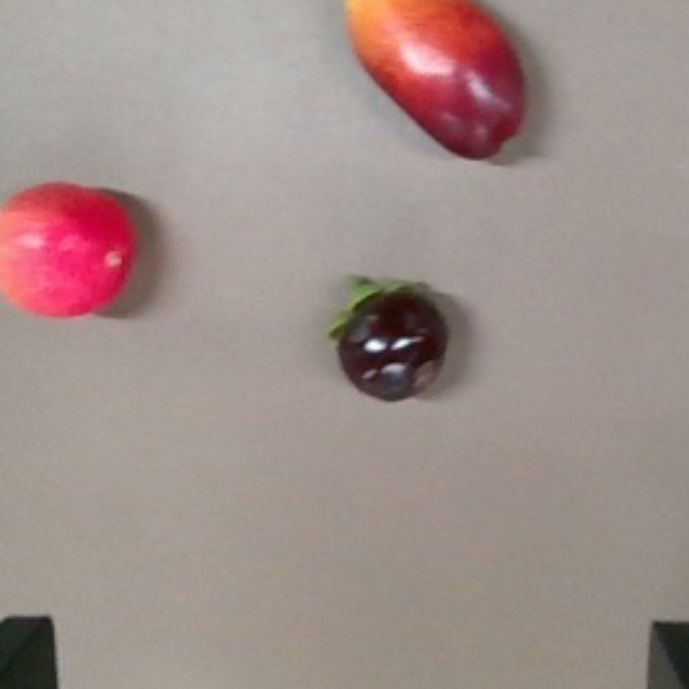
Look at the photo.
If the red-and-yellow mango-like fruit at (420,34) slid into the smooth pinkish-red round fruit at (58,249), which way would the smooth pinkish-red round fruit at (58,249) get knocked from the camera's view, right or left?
left

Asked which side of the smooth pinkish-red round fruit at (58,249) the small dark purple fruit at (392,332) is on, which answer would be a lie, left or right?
left

